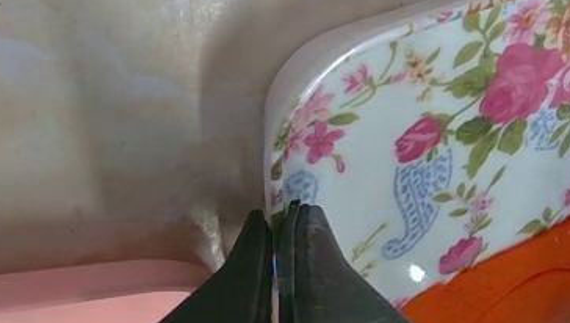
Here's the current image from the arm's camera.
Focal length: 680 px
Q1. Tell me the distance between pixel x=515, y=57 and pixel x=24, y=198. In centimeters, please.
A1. They're about 11.4 cm apart.

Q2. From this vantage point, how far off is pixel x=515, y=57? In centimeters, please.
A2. Its depth is about 16.1 cm.

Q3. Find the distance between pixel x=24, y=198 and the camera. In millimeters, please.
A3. Roughly 125 mm from the viewpoint.

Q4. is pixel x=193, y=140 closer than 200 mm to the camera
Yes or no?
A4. yes

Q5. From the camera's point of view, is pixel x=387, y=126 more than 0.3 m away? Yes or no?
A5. no

